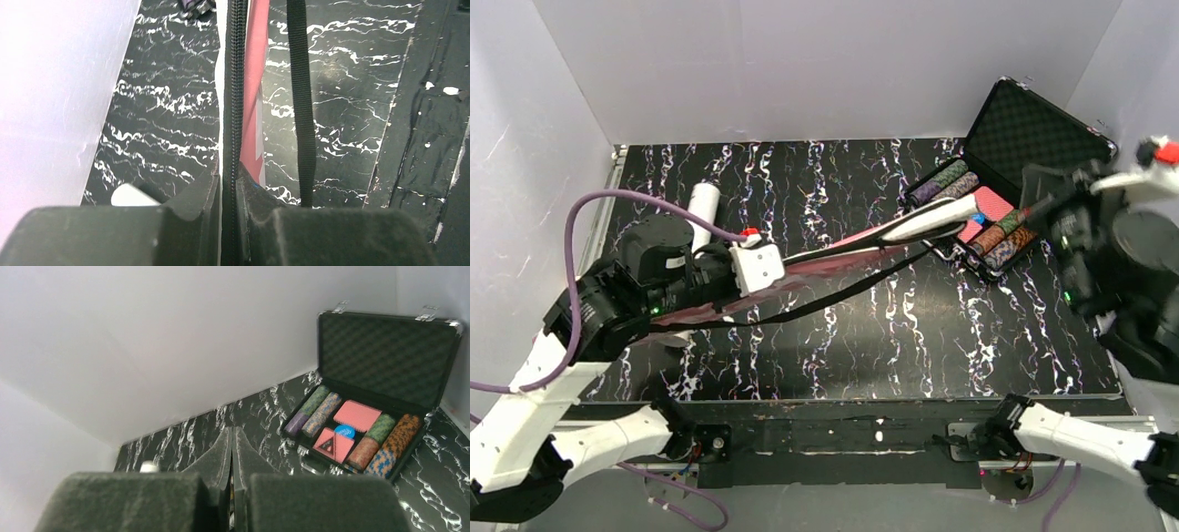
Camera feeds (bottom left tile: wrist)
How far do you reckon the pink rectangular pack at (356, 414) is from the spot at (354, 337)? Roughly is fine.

195 millimeters

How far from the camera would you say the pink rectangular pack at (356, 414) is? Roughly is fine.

617 millimeters

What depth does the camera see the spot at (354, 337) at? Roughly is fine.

578 millimeters

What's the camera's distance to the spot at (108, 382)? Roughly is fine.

827 millimeters

